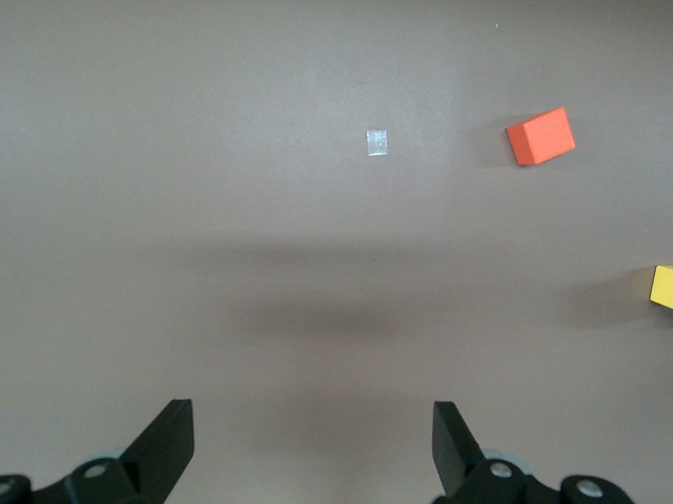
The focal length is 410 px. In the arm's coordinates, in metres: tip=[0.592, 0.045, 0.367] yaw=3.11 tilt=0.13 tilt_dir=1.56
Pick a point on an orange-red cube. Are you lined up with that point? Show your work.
Orange-red cube: at (543, 137)
Where the gripper would land: (330, 241)
Error right in the picture ≈ 0.247 m
Error up in the picture ≈ 0.126 m
Picture right, in the arm's axes = (cos(yaw), sin(yaw)) = (cos(3.11), sin(3.11)) = (-1.000, 0.032)
Picture up, in the arm's axes = (-sin(yaw), cos(yaw)) = (-0.032, -1.000)
Move = error right × picture right + error up × picture up = 0.247 × (-1.000, 0.032) + 0.126 × (-0.032, -1.000) = (-0.251, -0.118) m
New position = tip + move = (0.592, 0.045) + (-0.251, -0.118) = (0.341, -0.073) m
Distance to move = √((-0.251)² + (-0.118)²) = 0.277 m
Lined up (within 0.02 m)? 0.277 ≥ 0.02, so no
